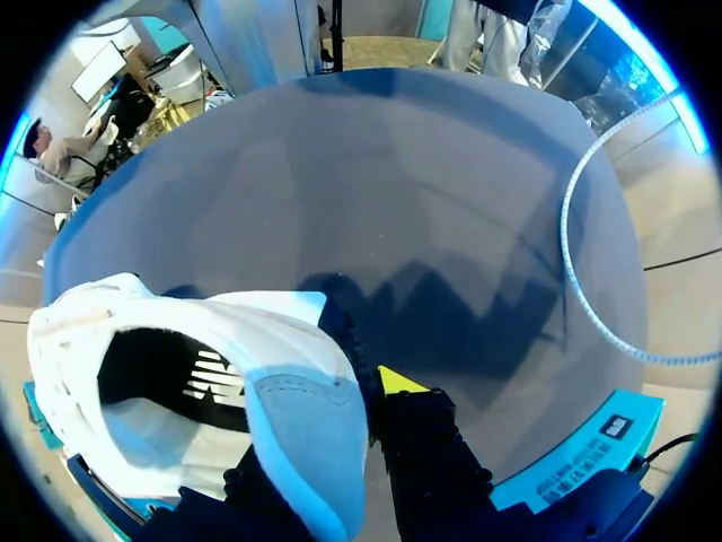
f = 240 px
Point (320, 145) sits 242 millimeters from the camera.
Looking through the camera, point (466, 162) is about 245 millimeters away.
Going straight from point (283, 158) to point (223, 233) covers 107 millimeters.
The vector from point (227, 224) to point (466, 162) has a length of 286 millimeters.
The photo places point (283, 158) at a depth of 239 millimeters.
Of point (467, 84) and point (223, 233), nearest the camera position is point (223, 233).
